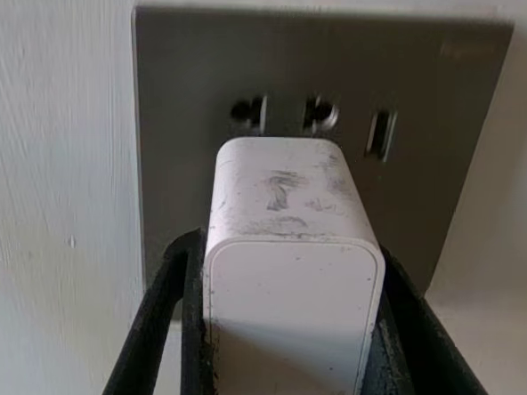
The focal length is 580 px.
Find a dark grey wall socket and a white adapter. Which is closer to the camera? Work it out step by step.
Dark grey wall socket: at (371, 83), depth ≈ 14.2 cm
White adapter: at (292, 258), depth ≈ 9.6 cm
Depths: 9.6 < 14.2
Answer: white adapter
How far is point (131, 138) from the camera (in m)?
0.15
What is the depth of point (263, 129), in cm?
14.7
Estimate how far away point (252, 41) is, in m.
0.13
